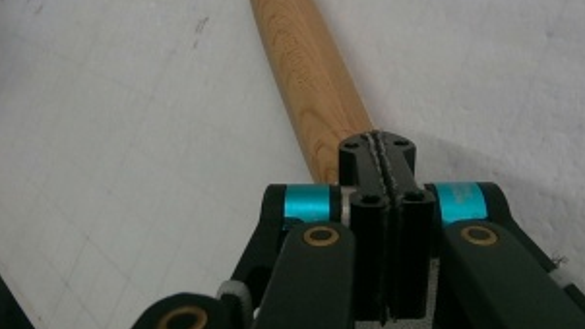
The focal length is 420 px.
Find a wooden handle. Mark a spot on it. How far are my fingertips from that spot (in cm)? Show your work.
Where the fingertips would meet: pixel (362, 177), depth ≈ 11.2 cm
Wooden handle: pixel (316, 88), depth ≈ 12.2 cm
Forward = object depth - fingertip depth = 12.2 - 11.2 = 1.0 cm
Right of the fingertips ≈ -1.2 cm
Down from the fingertips ≈ -2.5 cm
Distance = sqrt(forward^2 + right^2 + down^2) = sqrt(1.0^2 + (-1.2)^2 + (-2.5)^2) = 2.9 cm
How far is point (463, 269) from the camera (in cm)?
6.0
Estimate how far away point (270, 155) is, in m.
0.15
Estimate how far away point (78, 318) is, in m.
0.18
